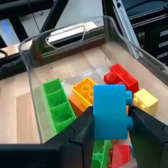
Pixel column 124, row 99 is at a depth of 8.7 cm.
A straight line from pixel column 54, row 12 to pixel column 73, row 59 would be 11.3 cm long.
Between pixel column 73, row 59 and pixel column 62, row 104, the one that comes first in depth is pixel column 62, row 104.
